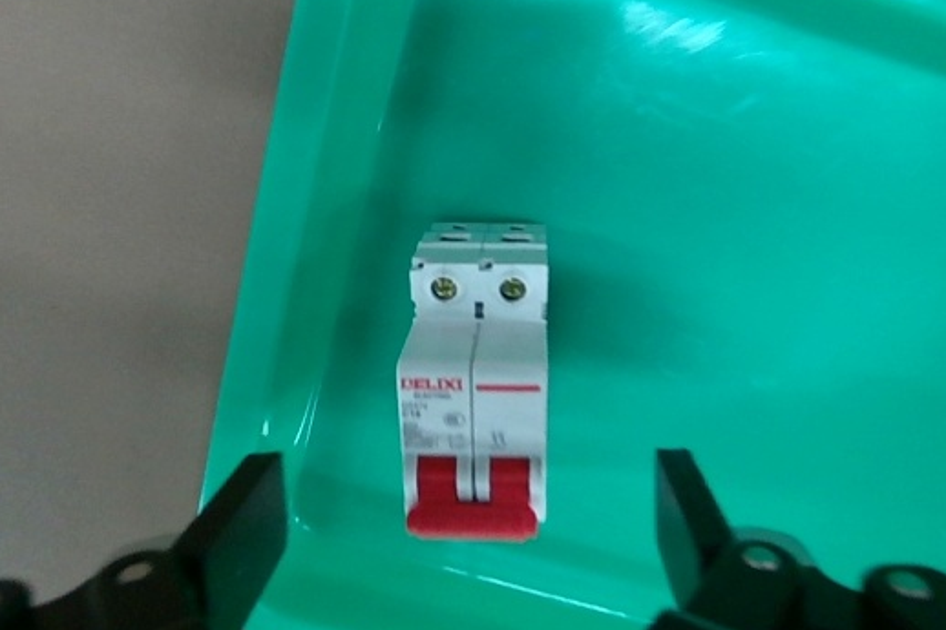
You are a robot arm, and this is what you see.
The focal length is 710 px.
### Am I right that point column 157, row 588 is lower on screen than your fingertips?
Yes.

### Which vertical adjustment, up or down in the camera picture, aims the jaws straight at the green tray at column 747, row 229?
Up.

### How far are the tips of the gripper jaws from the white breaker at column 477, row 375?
0.9in.

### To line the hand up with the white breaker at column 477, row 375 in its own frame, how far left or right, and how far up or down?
Right: 0.1in, up: 0.8in.

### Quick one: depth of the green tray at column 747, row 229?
8.6in.

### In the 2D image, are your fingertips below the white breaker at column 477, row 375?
Yes.

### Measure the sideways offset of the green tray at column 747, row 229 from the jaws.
Right: 3.3in.

